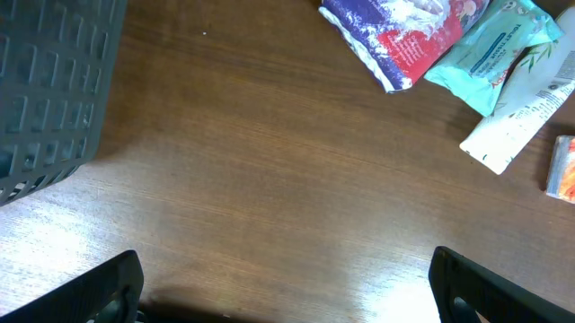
Q: For this image, determine the depth of the dark grey slatted basket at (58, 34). Measure in cm. Tell me briefly.
A: Somewhere near 22.9 cm.
Q: Should you shift left or right to be lined up with the dark grey slatted basket? Tell me briefly.
A: left
Q: how far in front of the tool tip is the tube at (540, 86), along the approach
Measure in cm. Tell me briefly.
A: Close to 25.0 cm.
Q: Up or down, and how much, to bring the fingers in line with the dark grey slatted basket in the wrist camera picture in cm? Tell me briefly.
A: 6.2 cm up relative to the gripper axis.
Q: By how much, and which way, is the tube at (540, 86) off to the side of the gripper in cm? Tell me briefly.
A: My estimate is 27.6 cm right.
